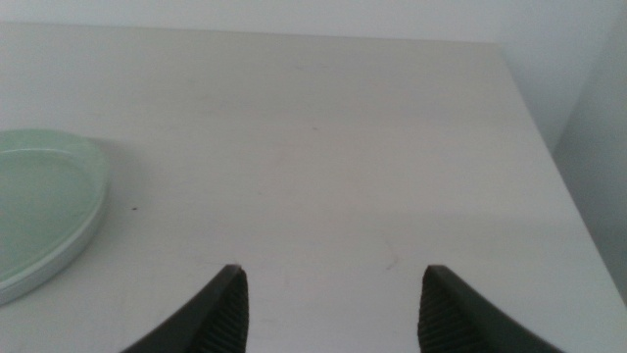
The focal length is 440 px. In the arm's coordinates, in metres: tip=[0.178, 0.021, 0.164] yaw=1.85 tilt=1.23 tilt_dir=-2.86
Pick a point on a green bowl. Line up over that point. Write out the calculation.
Green bowl: at (42, 205)
Going straight down, the gripper lands: below the picture
Error right in the picture ≈ -0.219 m
Error up in the picture ≈ 0.182 m
Picture right, in the arm's axes = (cos(yaw), sin(yaw)) = (cos(1.85), sin(1.85)) = (-0.276, 0.961)
Picture up, in the arm's axes = (-sin(yaw), cos(yaw)) = (-0.961, -0.276)
Move = error right × picture right + error up × picture up = -0.219 × (-0.276, 0.961) + 0.182 × (-0.961, -0.276) = (-0.114, -0.261) m
Target = tip + move = (0.178, 0.021) + (-0.114, -0.261) = (0.064, -0.240) m
Length of the move = √((-0.114)² + (-0.261)²) = 0.285 m
Lined up already (within 0.02 m)? 0.285 ≥ 0.02, so no
